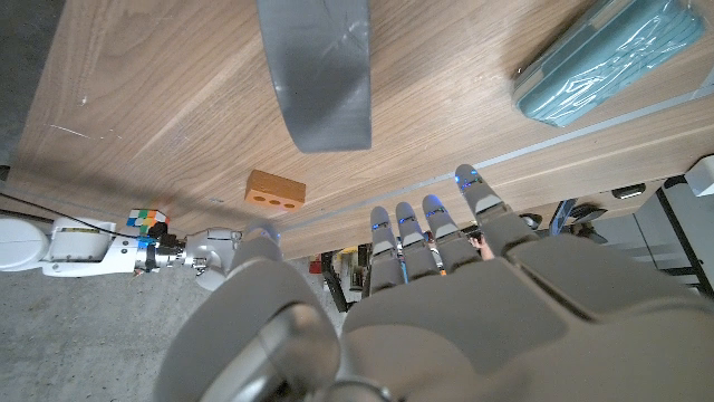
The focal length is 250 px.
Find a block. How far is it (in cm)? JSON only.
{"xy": [275, 191], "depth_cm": 45.0}
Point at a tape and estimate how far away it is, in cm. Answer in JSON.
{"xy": [318, 67], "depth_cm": 12.4}
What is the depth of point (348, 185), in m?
0.493
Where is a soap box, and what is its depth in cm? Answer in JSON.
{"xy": [599, 58], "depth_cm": 21.2}
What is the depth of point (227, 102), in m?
0.308
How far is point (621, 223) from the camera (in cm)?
150.2
